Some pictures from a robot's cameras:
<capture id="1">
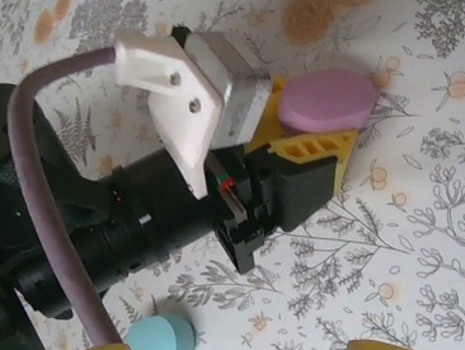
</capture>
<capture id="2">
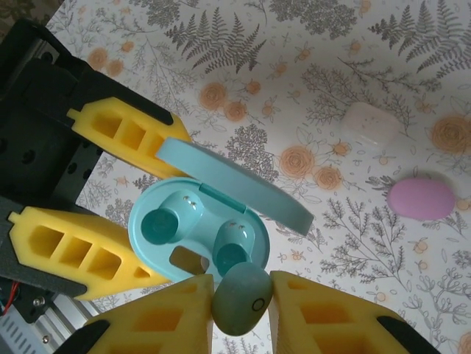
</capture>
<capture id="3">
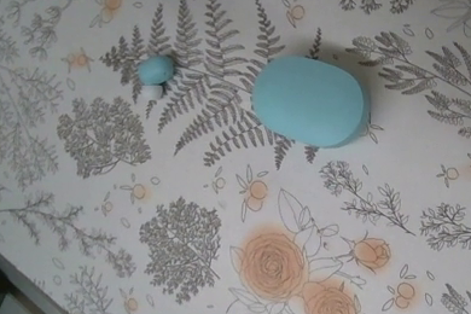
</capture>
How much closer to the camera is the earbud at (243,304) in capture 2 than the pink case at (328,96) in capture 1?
21.5 cm
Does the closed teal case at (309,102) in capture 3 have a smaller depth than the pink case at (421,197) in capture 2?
yes
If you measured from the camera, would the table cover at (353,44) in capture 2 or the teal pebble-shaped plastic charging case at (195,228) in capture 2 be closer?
the teal pebble-shaped plastic charging case
